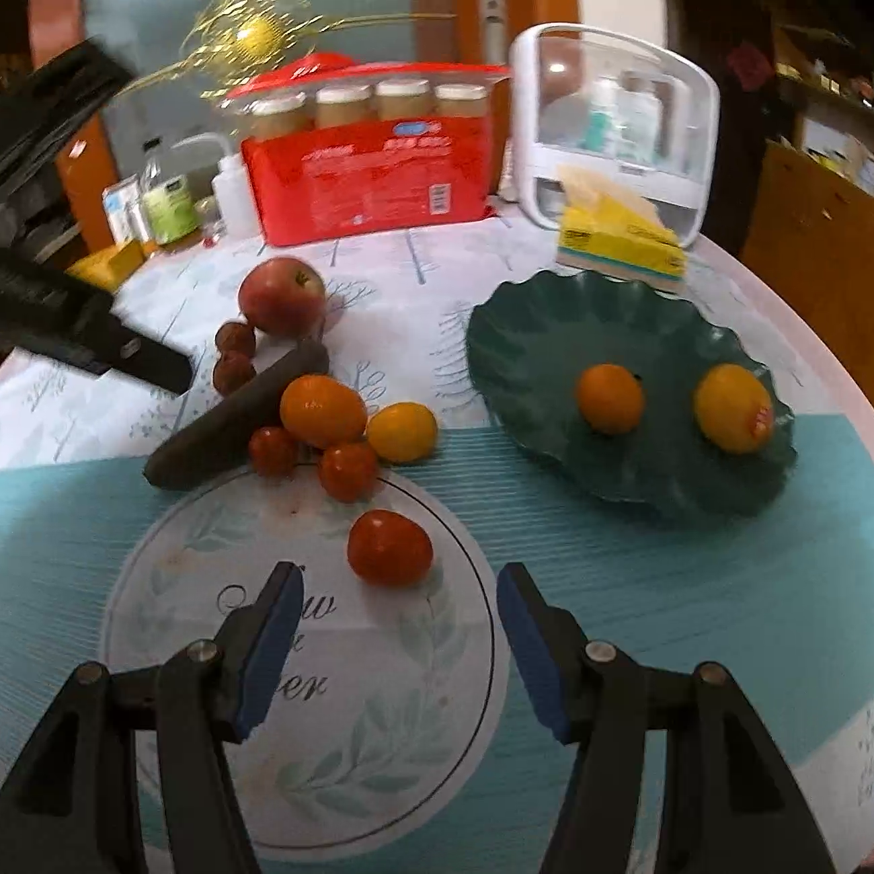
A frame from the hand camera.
Query: nearer the camera? the dark green scalloped plate at (533, 316) or the orange fruit at (610, 399)
Result: orange fruit
Query: Judging by the image, how wide do you think the small yellow fruit at (402, 431) is? Measure in cm.
Result: 3.5
Query: Give the 3D distance separating the orange fruit at (610, 399) and the dark green scalloped plate at (533, 316). Measure in cm.
Result: 11.8
Query: What's the camera's distance to the small yellow fruit at (402, 431)? Measure in cm.
Result: 20.0
